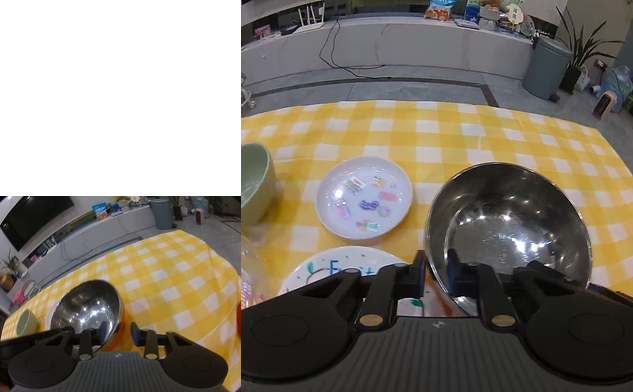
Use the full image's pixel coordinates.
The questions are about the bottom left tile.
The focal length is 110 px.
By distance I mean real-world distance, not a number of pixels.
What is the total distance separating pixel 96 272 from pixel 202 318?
0.286 meters

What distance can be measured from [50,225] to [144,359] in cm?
182.9

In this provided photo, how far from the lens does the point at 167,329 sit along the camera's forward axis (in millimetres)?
160

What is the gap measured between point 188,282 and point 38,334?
252 millimetres

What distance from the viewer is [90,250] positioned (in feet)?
4.575

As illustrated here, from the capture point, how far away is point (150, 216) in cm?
115.0

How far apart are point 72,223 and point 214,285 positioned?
1.737m

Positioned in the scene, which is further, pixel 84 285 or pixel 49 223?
pixel 49 223

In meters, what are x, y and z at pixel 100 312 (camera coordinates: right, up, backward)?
(-0.030, -0.023, -0.178)

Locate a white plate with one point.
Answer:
[50,315]

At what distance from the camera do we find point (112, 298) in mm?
158

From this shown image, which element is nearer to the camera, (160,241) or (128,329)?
(128,329)

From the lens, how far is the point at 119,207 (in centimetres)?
115.6

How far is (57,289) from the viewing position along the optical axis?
35.0cm

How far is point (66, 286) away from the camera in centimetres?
33.6

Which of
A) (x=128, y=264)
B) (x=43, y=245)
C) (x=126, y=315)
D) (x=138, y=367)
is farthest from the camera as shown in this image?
(x=43, y=245)

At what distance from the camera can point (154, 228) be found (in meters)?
1.204

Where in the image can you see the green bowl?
[26,324]

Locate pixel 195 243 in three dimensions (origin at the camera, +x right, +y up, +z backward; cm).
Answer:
(22.0, 15.6, -24.1)
